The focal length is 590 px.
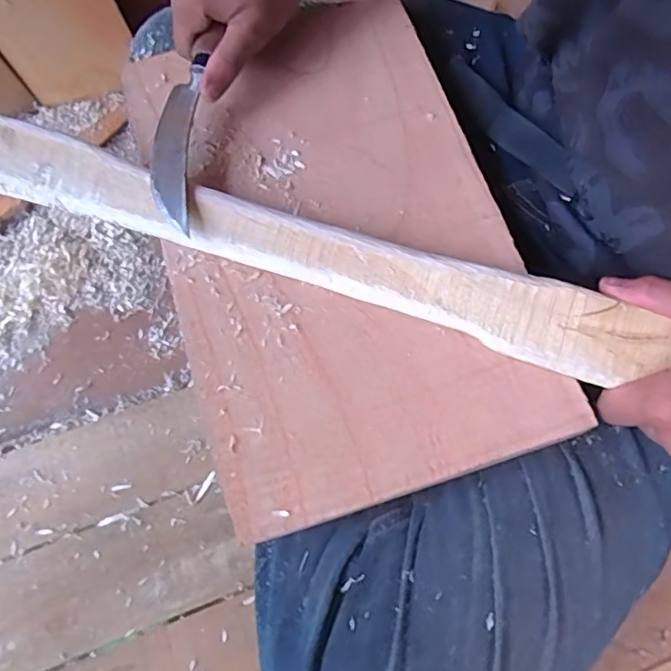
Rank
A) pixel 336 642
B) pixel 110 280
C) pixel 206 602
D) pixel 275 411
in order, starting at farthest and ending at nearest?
pixel 110 280
pixel 206 602
pixel 275 411
pixel 336 642

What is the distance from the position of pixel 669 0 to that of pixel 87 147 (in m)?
0.316

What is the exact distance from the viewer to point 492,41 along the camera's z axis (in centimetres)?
44.7

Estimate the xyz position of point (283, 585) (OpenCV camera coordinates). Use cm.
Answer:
(-2.7, 13.1, 33.1)

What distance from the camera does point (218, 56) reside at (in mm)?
359

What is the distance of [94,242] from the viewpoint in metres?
0.597

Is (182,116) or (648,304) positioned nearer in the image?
(648,304)

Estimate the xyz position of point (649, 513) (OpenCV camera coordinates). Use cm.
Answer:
(18.3, 10.3, 34.8)

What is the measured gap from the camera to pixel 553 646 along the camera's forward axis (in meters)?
0.305

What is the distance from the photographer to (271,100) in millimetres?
395

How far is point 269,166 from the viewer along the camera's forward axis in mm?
378

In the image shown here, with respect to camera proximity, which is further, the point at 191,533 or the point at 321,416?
the point at 191,533

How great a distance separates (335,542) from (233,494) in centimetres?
6.0

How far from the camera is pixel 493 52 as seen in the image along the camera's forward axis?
44.1 centimetres

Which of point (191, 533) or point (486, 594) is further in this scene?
point (191, 533)

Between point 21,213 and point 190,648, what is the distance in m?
0.432

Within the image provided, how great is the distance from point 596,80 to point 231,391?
0.252m

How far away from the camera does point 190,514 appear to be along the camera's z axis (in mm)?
534

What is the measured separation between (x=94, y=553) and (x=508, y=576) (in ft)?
1.200

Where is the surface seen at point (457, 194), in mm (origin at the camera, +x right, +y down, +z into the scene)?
(78, -90, 366)

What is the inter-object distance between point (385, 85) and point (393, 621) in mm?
323

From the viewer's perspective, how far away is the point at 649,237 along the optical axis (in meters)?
0.296

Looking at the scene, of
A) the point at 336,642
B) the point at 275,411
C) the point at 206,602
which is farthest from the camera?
the point at 206,602
